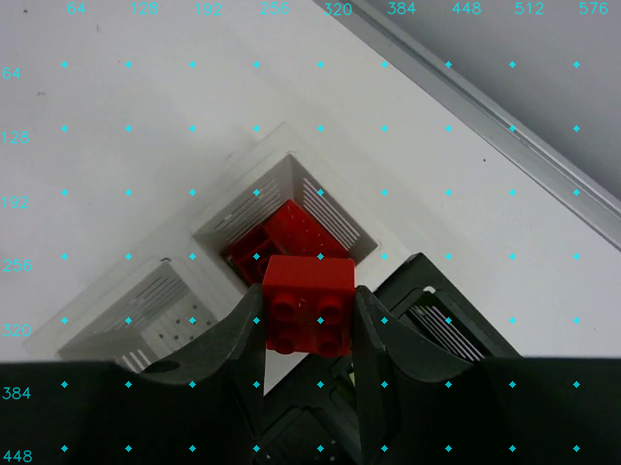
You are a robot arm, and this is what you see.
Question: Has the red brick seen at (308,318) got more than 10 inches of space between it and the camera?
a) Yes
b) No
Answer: b

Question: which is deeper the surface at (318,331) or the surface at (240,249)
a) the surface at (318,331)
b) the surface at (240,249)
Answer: b

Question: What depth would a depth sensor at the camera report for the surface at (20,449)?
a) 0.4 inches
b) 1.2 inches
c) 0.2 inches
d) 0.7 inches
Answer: b

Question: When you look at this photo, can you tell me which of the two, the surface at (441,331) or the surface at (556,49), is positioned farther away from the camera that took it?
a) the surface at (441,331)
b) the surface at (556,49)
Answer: b

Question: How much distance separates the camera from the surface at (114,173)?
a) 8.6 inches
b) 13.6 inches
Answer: b

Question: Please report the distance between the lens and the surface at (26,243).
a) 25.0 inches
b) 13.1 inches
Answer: b

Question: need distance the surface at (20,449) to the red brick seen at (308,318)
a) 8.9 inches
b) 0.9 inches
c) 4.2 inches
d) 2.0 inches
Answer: c

